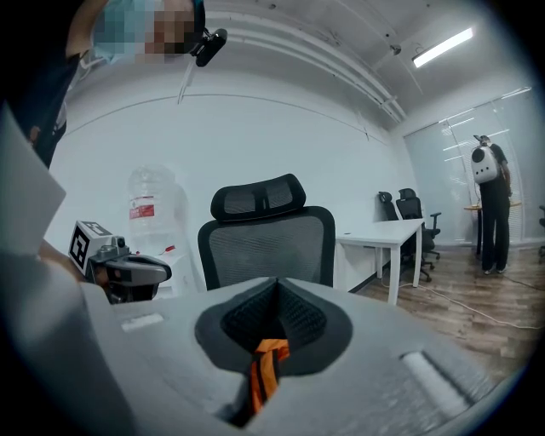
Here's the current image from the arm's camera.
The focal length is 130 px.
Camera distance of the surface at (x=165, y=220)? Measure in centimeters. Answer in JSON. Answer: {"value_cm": 56}
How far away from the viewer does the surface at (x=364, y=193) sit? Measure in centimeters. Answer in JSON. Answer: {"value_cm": 142}
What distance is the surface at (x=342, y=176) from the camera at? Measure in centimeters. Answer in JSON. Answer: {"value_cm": 130}
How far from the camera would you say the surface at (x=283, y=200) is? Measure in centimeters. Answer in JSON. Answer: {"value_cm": 48}
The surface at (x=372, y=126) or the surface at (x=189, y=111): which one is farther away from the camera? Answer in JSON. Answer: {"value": "surface at (x=372, y=126)"}
